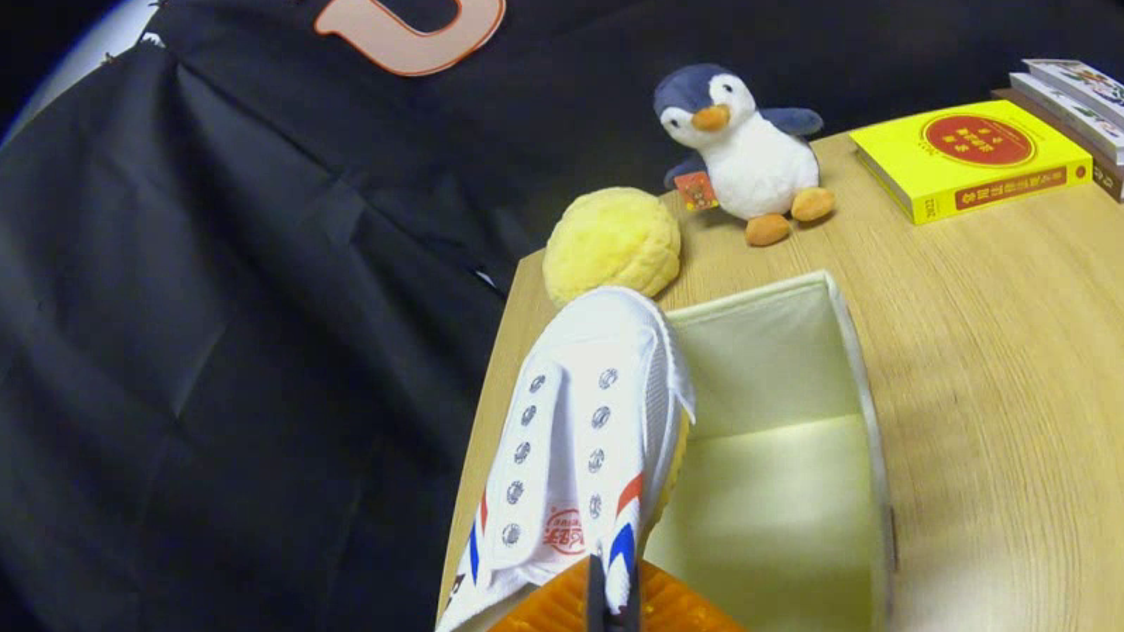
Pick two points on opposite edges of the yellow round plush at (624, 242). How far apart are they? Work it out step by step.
Physical size ≈ 14.7 cm
Edges: (543, 252), (680, 236)
Apparent size = √((680 − 543)² + (252 − 236)²) = 138 px
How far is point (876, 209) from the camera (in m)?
0.413
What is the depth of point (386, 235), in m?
0.812
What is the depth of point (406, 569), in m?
0.736
